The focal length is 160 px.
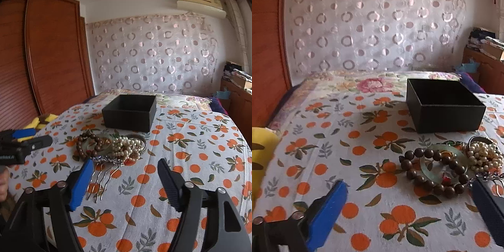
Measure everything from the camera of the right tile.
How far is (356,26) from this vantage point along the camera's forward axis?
1720mm

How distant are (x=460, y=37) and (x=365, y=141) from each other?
7.454ft

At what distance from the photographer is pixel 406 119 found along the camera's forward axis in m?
0.31

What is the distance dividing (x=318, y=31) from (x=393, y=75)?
1263 mm

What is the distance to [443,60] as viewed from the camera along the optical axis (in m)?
1.97

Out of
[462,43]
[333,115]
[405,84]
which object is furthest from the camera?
[462,43]

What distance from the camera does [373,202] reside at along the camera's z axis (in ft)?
0.58

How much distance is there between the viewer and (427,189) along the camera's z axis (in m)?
0.18

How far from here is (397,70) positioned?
2.10 meters

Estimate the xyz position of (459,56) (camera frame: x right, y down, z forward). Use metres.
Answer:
(1.103, -1.014, 1.946)

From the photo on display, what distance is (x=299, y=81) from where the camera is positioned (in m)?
2.03

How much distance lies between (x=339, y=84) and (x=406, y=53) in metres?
1.20

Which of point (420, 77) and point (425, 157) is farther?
point (420, 77)

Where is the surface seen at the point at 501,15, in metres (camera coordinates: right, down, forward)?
(1.459, -1.498, 1.253)

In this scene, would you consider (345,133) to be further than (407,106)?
No

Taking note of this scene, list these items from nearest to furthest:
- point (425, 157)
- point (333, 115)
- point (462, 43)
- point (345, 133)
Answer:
point (425, 157) → point (345, 133) → point (333, 115) → point (462, 43)

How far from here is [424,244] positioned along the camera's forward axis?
0.13 metres

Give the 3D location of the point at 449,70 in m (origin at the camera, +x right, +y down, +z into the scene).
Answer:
(0.981, -0.811, 2.040)

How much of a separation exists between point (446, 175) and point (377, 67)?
2.04m

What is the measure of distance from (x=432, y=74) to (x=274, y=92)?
4.163 feet

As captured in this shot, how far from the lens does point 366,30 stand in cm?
175.9

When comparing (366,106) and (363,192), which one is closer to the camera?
(363,192)

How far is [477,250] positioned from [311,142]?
11.49 inches
